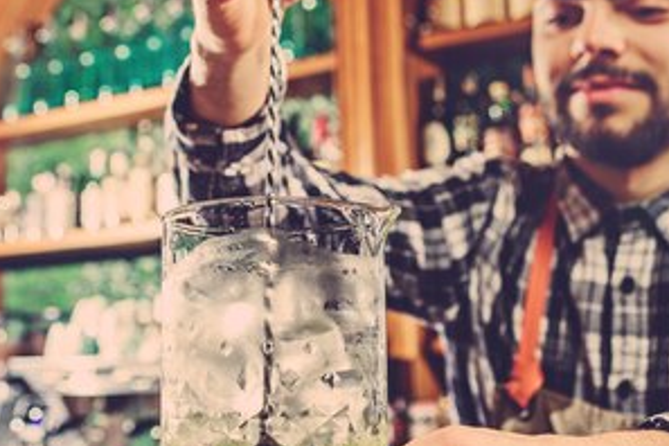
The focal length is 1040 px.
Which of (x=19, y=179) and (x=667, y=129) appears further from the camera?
(x=19, y=179)

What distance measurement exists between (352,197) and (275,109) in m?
0.81

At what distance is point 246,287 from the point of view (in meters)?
0.59

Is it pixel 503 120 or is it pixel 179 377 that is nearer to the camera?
pixel 179 377

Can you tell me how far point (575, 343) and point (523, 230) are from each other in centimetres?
21

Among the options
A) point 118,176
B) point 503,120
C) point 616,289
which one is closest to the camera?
point 616,289

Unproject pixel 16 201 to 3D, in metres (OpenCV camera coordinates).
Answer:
(-1.04, -0.07, 3.38)

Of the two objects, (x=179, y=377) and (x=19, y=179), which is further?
(x=19, y=179)

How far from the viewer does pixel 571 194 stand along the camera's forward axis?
1.64 m

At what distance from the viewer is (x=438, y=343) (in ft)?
8.04

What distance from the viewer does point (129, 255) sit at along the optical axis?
10.8 ft

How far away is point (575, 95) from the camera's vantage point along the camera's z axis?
164 centimetres

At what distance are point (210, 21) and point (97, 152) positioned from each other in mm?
2440

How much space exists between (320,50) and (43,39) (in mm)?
1086

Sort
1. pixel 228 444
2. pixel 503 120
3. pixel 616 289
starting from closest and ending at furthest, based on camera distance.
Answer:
pixel 228 444 → pixel 616 289 → pixel 503 120

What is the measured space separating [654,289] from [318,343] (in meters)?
1.07

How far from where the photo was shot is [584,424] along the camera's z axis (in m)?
1.41

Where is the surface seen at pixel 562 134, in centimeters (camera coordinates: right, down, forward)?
(36, -14, 167)

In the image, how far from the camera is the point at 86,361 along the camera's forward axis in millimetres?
3014

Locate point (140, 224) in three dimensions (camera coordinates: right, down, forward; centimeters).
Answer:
(-57, 0, 305)

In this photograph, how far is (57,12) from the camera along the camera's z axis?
3576 mm

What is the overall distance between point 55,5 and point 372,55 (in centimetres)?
141

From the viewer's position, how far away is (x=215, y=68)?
3.55 ft
